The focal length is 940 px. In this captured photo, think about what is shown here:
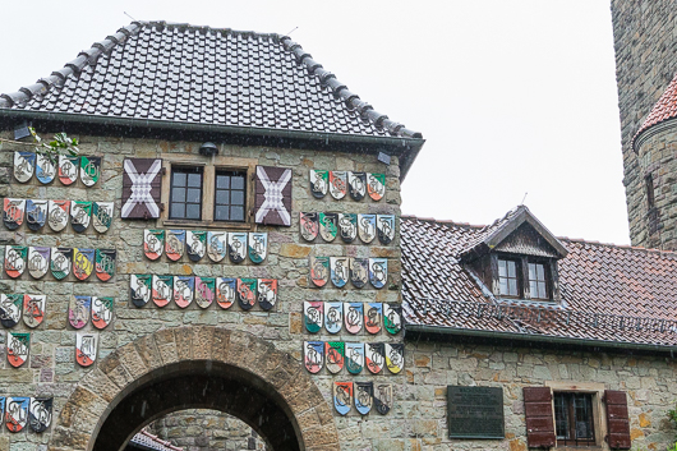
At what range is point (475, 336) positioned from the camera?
49.0ft

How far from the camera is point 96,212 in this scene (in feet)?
46.8

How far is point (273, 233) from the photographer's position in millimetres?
14604

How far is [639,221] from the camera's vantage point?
86.8ft

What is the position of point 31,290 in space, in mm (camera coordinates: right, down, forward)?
(-4230, 917, 13741)

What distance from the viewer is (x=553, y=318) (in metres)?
16.3

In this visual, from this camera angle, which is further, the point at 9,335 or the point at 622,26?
the point at 622,26

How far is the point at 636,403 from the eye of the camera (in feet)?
51.9

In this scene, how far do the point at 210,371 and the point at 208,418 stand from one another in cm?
1209

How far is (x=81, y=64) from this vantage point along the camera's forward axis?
1613 centimetres

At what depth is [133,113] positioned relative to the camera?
14.8 meters

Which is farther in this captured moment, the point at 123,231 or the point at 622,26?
the point at 622,26

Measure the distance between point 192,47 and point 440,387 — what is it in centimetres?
769

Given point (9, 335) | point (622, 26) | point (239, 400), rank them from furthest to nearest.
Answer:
point (622, 26) → point (239, 400) → point (9, 335)

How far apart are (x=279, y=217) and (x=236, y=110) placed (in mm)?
2069

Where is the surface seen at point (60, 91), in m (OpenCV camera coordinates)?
(-4.23, -2.05, 15.26)

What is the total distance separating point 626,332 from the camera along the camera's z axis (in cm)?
1625

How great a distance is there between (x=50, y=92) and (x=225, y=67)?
3184 mm

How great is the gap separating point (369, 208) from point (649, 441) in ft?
20.5

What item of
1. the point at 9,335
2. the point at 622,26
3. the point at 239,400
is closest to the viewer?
the point at 9,335

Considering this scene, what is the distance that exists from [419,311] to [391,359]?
3.63 ft

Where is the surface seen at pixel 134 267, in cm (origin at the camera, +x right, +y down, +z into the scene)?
(-290, 62, 1404)
